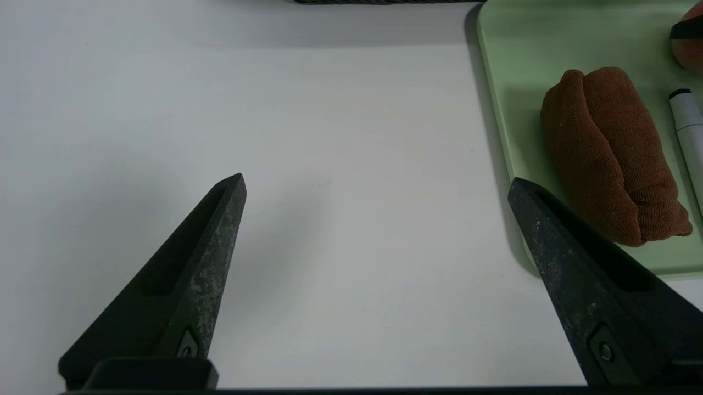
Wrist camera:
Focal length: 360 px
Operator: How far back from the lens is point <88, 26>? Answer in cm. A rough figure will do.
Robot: 31 centimeters
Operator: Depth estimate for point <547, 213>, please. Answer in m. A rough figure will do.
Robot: 0.10 meters
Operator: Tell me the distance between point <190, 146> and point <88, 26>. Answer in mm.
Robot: 158 millimeters
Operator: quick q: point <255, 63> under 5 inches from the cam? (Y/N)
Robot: N
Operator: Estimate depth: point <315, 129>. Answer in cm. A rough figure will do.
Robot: 29 centimeters
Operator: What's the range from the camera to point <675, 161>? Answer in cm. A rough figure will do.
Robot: 30 centimeters
